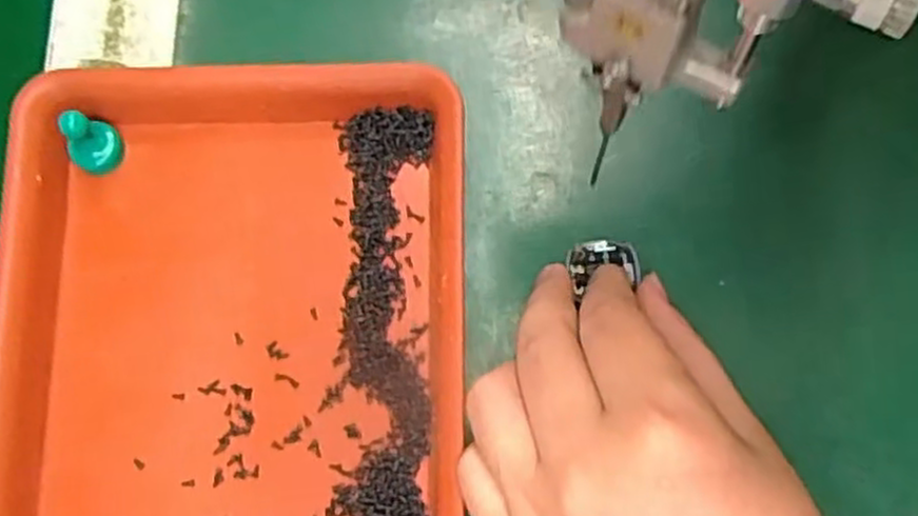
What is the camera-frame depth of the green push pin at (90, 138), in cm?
28.7
